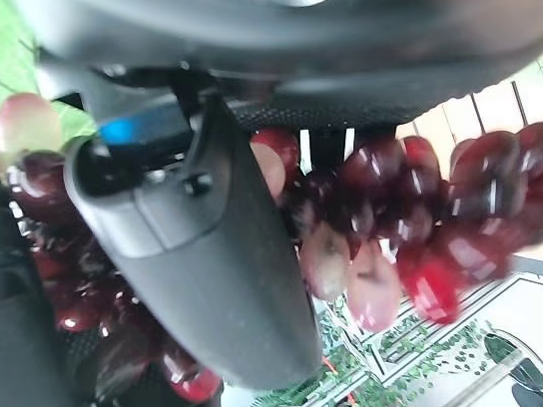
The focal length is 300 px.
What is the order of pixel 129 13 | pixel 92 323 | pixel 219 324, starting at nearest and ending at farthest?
pixel 129 13, pixel 219 324, pixel 92 323

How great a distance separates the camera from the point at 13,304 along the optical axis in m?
0.075

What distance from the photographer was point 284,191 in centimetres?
11.0

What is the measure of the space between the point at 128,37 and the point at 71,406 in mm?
94

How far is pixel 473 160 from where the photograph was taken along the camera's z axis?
11.6cm

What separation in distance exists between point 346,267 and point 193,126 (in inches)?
2.78

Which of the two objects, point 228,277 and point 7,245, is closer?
point 228,277

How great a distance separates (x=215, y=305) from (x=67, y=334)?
0.224 feet

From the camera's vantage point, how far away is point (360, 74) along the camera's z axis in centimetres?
5.6

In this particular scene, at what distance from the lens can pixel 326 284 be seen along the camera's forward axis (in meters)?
0.099

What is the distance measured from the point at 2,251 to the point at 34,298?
1.5cm

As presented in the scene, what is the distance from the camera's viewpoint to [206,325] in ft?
0.212

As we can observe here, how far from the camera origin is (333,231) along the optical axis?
10.6 centimetres

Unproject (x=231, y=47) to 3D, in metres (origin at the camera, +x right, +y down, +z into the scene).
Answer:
(-0.006, -0.025, 0.050)

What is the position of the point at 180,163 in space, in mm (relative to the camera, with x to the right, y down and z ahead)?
(-17, -7, 57)

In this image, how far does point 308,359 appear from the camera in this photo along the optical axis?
0.081m

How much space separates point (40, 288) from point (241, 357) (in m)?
0.059

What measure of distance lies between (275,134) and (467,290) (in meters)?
0.092

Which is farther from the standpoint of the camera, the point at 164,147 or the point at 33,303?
the point at 33,303

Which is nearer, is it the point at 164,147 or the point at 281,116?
the point at 164,147

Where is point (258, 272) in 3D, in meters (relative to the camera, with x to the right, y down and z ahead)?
(-0.003, 0.015, 0.063)

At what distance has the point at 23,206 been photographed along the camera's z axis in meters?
0.096

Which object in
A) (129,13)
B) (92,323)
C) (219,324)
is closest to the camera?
(129,13)
